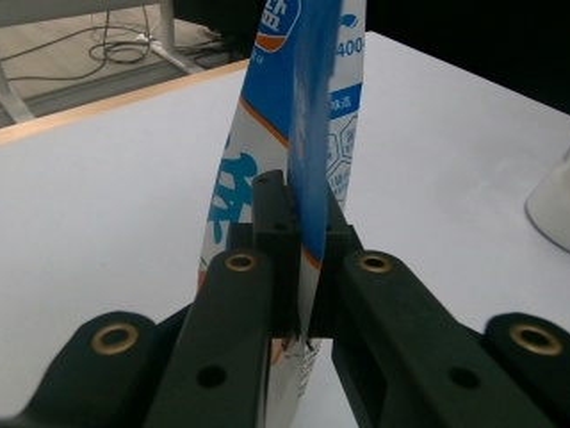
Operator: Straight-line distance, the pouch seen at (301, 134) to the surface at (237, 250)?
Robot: Approximately 28 mm
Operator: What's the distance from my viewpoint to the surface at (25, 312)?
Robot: Approximately 199 mm
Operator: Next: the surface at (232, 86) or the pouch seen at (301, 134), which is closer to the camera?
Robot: The pouch seen at (301, 134)
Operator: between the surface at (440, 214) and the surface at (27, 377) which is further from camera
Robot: The surface at (440, 214)
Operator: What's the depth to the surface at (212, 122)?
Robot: Approximately 358 mm
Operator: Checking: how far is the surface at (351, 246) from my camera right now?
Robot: Approximately 88 mm
